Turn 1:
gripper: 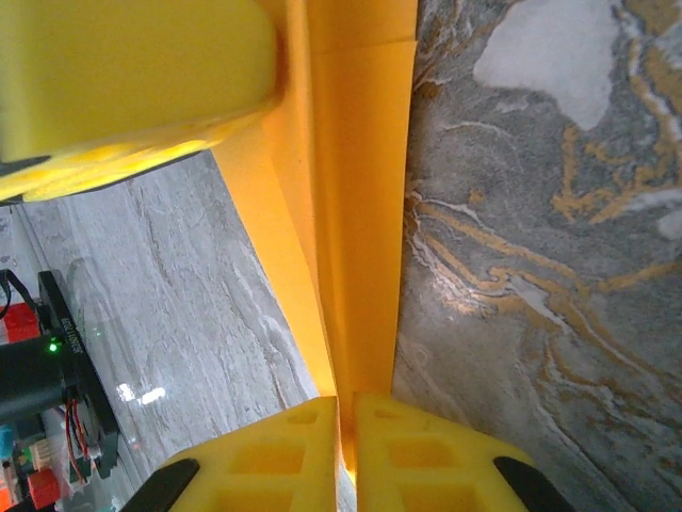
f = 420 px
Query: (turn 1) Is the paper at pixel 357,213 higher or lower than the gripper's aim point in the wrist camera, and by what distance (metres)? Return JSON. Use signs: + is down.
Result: {"down_m": -0.044}
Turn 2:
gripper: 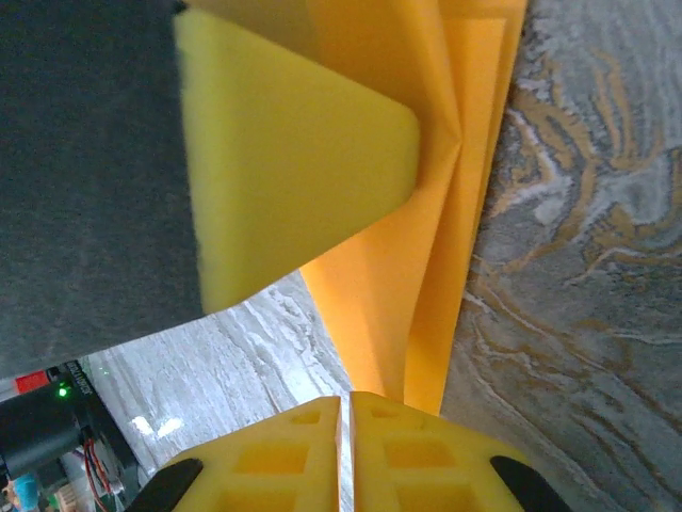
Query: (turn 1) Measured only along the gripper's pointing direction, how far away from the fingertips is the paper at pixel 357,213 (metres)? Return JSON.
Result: {"value_m": 0.009}
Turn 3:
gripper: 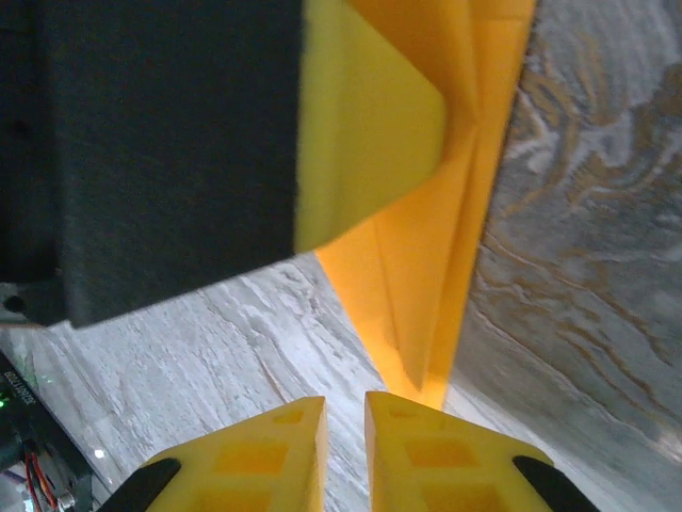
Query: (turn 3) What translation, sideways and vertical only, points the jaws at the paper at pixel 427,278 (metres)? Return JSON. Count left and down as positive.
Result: {"left_m": -0.019, "down_m": -0.026}
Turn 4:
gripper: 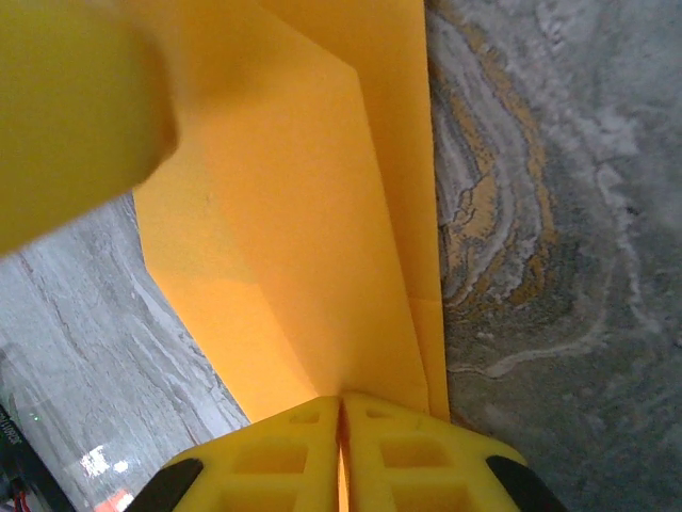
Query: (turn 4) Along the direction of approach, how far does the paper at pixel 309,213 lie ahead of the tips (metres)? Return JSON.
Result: {"value_m": 0.007}
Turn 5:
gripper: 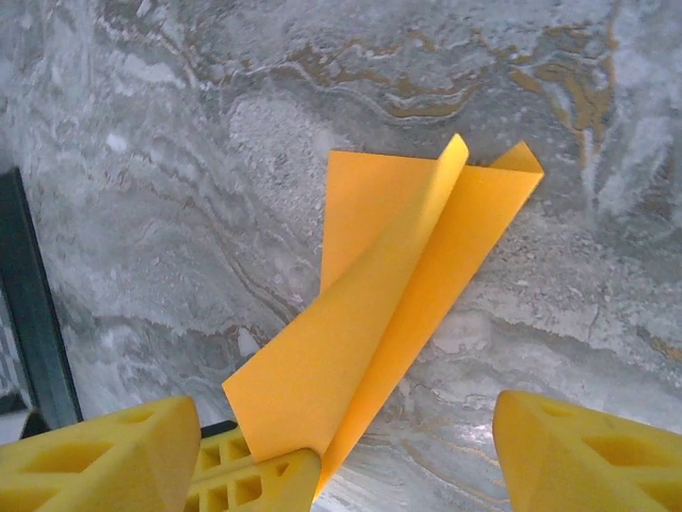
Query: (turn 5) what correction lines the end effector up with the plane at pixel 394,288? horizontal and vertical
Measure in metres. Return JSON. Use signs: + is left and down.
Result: {"left_m": -0.017, "down_m": -0.002}
